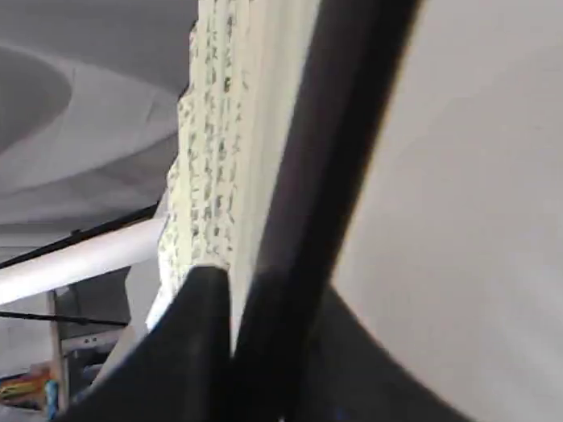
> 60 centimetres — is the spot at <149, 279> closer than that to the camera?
Nope.
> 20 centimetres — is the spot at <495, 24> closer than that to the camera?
Nope.
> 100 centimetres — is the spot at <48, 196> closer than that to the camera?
Nope.
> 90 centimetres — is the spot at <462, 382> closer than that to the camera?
Yep.
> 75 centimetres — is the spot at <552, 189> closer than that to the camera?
Yep.
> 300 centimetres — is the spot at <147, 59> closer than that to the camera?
Yep.
